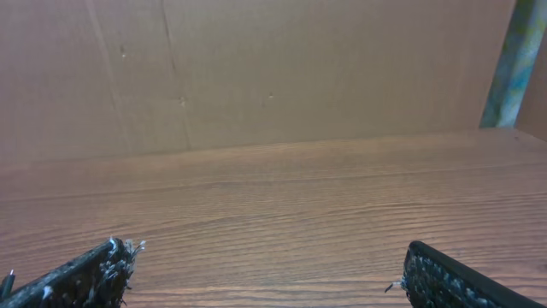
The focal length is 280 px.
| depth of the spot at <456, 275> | 7.0 cm |
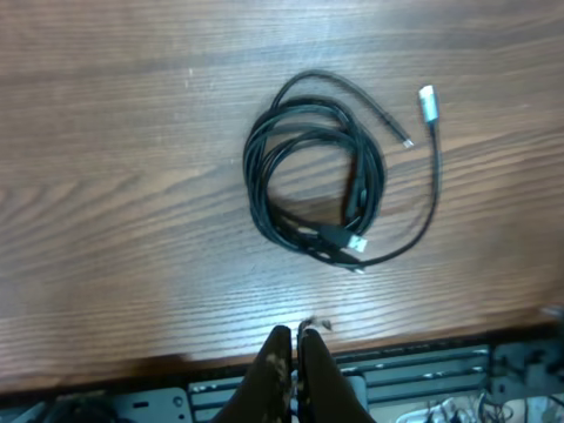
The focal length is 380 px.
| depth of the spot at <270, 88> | 32.1 cm |
